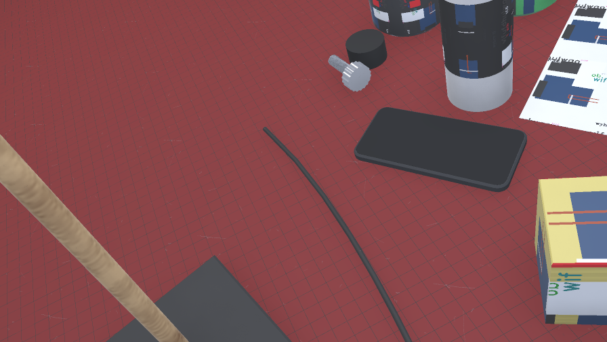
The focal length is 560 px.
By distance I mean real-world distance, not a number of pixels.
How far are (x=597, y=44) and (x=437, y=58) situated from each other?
0.493 feet

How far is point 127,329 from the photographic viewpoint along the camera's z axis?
0.44 metres

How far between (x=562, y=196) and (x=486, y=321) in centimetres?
10.2

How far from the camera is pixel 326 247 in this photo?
465 mm

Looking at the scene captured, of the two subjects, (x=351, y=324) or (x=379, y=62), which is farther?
(x=379, y=62)

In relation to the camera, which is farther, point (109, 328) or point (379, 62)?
point (379, 62)

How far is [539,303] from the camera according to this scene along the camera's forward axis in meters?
0.39

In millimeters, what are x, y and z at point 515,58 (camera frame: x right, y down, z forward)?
(211, -111, 557)

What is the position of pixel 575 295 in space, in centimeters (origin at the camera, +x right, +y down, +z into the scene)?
(16.7, 7.6, 34.5)

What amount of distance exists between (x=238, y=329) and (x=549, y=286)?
0.714ft

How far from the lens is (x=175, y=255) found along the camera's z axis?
0.50 metres

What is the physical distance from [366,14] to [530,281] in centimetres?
39.4

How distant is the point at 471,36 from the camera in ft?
1.52

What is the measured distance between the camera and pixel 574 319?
36.7 cm

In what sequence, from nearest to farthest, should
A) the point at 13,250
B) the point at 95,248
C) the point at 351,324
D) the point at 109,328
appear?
the point at 95,248 → the point at 351,324 → the point at 109,328 → the point at 13,250

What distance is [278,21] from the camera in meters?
0.72

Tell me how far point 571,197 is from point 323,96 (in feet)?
0.99

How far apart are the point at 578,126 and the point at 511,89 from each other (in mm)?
70

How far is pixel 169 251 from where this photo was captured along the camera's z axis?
507mm

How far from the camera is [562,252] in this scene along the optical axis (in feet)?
1.07

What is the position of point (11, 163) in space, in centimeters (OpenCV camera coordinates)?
(-13.7, -0.3, 26.2)

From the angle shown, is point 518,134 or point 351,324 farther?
point 518,134

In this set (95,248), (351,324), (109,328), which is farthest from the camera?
(109,328)
